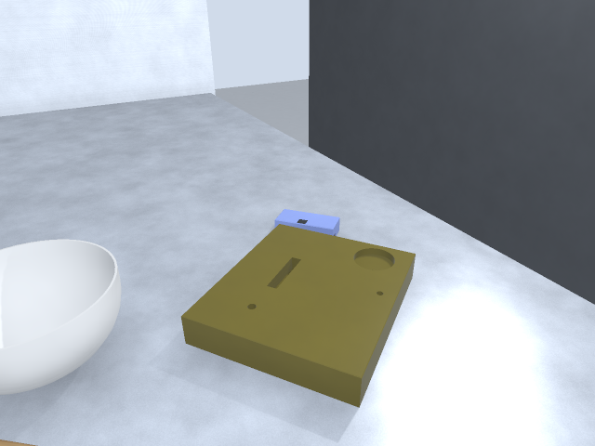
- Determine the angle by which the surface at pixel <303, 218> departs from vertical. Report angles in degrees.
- 89 degrees
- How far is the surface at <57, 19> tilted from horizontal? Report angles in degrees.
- 90 degrees
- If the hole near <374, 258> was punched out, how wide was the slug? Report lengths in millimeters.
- 35 mm
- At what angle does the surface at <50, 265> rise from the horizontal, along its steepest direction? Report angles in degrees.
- 78 degrees
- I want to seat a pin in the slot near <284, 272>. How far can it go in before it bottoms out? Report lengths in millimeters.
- 12 mm
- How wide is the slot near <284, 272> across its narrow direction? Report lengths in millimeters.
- 9 mm
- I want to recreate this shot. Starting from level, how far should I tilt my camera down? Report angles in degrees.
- 28 degrees
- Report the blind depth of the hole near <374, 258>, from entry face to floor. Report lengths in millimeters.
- 6 mm
